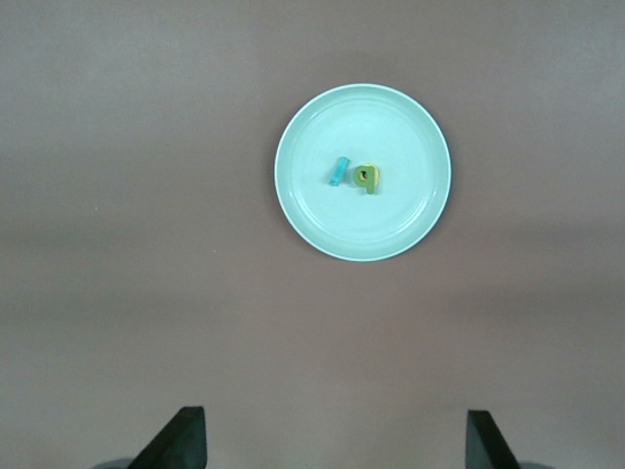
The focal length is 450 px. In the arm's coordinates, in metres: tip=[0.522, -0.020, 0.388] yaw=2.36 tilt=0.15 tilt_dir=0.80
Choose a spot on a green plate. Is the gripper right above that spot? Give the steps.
Green plate: at (326, 222)
Where the gripper would land: (356, 223)
Offset right in the image ≈ -0.035 m
Offset up in the image ≈ 0.002 m
Image right, in the arm's axes = (cos(yaw), sin(yaw)) = (cos(2.36), sin(2.36)) = (-0.710, 0.704)
Image up, in the arm's axes = (-sin(yaw), cos(yaw)) = (-0.704, -0.710)
Move = offset right * image right + offset up * image up = -0.035 * (-0.710, 0.704) + 0.002 * (-0.704, -0.710) = (0.023, -0.026) m
New position = tip + move = (0.522, -0.020) + (0.023, -0.026) = (0.545, -0.046) m
Distance to move = sqrt(0.023^2 + (-0.026)^2) = 0.035 m
Lined up (within 0.02 m)? 0.035 >= 0.02, so no
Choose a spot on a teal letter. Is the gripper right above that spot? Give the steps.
Teal letter: at (339, 171)
Where the gripper would land: (356, 223)
Offset right in the image ≈ -0.017 m
Offset up in the image ≈ 0.062 m
Image right, in the arm's axes = (cos(yaw), sin(yaw)) = (cos(2.36), sin(2.36)) = (-0.710, 0.704)
Image up, in the arm's axes = (-sin(yaw), cos(yaw)) = (-0.704, -0.710)
Move = offset right * image right + offset up * image up = -0.017 * (-0.710, 0.704) + 0.062 * (-0.704, -0.710) = (-0.032, -0.056) m
New position = tip + move = (0.522, -0.020) + (-0.032, -0.056) = (0.490, -0.076) m
Distance to move = sqrt((-0.032)^2 + (-0.056)^2) = 0.064 m
Lined up (within 0.02 m)? 0.064 >= 0.02, so no
